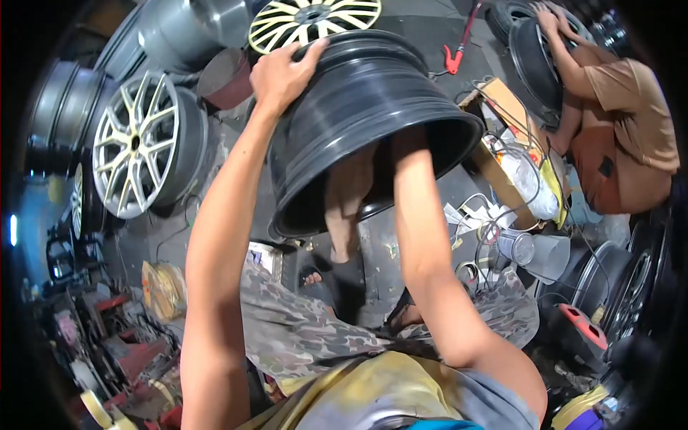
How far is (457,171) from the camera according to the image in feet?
2.20

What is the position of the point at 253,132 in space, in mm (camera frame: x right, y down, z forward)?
(-122, -114, 241)

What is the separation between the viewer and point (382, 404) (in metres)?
0.15

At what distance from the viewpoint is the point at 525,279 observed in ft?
2.05

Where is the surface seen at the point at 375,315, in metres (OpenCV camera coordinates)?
(0.091, 0.326, 0.738)

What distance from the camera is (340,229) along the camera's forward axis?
541 mm

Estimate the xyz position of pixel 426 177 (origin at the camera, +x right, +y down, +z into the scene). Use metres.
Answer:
(0.120, -0.072, 0.327)

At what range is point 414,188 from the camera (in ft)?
1.07

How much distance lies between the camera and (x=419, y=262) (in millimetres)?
319

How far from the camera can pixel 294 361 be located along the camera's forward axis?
1.137 ft

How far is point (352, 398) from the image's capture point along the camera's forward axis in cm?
17.8

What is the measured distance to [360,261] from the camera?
0.72 meters
